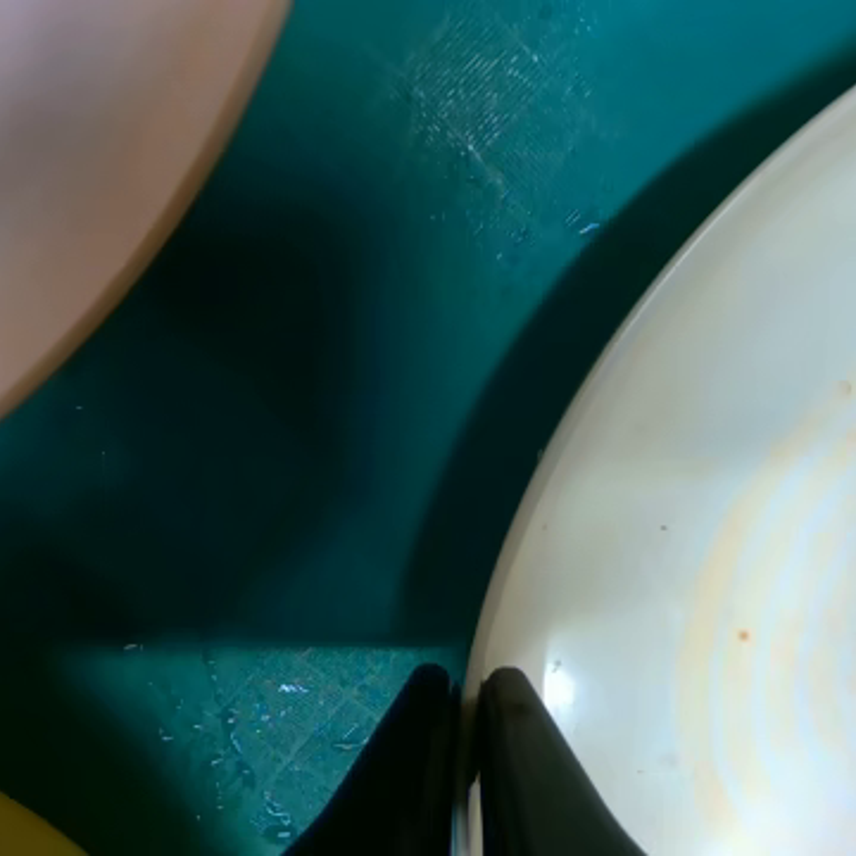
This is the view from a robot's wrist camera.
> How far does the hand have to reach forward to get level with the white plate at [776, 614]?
0.020 meters.
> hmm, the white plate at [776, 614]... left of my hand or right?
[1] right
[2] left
[1] right
